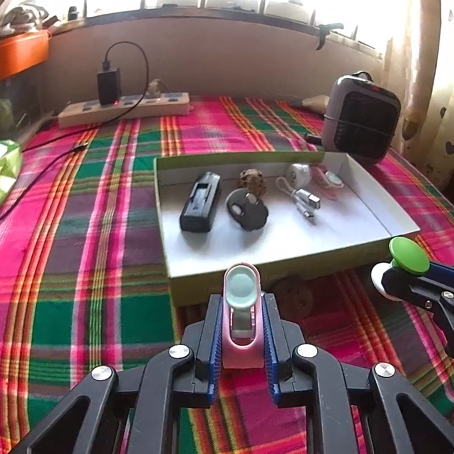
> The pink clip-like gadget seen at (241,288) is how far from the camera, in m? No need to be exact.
About 0.11 meters from the camera.
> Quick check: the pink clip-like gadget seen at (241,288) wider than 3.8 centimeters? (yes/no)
No
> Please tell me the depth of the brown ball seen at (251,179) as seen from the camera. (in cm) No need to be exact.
Looks like 24 centimeters.
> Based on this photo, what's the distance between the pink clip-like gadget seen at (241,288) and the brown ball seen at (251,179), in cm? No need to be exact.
Looks like 15 centimeters.
